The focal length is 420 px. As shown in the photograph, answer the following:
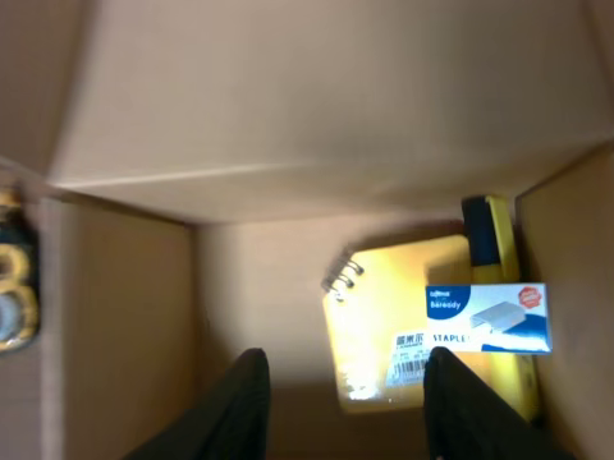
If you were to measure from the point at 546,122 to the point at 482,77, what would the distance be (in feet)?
0.084

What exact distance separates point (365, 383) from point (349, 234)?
78 millimetres

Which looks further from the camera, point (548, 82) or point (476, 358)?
point (476, 358)

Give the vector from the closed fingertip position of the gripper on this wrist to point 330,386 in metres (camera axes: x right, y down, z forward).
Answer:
(0.005, 0.049, 0.127)

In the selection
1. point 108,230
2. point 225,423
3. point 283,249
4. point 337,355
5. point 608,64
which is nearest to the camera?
point 225,423

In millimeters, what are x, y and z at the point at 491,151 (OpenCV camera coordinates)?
(60, -25, 129)

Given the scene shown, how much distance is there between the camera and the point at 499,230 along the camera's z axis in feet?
0.630

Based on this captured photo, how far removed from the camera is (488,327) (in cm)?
17.7

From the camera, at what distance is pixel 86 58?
0.544ft

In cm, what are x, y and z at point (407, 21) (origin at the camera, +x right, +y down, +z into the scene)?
(3.6, -7.5, 14.6)

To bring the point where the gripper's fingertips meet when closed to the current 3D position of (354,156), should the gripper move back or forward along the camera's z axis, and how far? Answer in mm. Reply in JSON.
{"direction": "forward", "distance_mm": 40}

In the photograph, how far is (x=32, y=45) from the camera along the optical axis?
15.2cm

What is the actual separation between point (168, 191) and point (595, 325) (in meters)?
0.164

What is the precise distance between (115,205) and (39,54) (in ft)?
0.197

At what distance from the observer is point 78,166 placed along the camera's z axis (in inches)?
6.04

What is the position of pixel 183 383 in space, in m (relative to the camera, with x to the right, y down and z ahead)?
(-0.064, 0.081, 0.223)

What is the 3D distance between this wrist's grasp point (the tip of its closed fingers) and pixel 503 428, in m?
0.041

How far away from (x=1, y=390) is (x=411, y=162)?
0.272 m

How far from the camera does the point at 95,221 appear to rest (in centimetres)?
16.8

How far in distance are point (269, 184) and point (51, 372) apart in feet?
0.314

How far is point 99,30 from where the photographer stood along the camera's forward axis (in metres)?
0.169

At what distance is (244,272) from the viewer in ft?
0.781

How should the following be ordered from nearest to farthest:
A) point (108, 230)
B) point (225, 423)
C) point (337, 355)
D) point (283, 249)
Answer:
point (225, 423) → point (108, 230) → point (337, 355) → point (283, 249)

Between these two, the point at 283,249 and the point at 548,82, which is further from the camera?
the point at 283,249

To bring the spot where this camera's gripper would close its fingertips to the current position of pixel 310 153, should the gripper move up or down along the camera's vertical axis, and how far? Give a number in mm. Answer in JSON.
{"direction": "up", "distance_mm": 60}

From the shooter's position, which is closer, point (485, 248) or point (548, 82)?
point (548, 82)

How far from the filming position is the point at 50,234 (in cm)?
14.9
